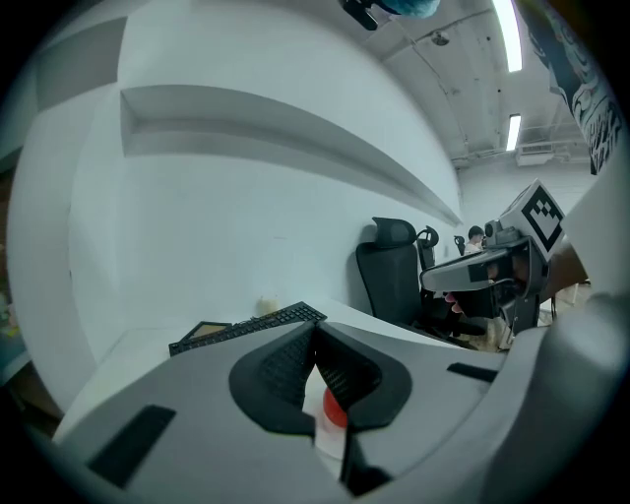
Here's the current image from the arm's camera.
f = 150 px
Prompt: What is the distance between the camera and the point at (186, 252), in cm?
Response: 38.5 cm

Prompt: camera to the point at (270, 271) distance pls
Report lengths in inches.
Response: 21.3 in

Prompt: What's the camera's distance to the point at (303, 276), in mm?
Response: 618 mm

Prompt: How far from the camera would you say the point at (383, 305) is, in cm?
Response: 72.6 cm

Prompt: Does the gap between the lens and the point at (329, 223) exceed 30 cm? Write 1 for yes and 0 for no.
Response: 1

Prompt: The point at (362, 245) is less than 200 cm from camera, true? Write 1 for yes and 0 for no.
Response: 1

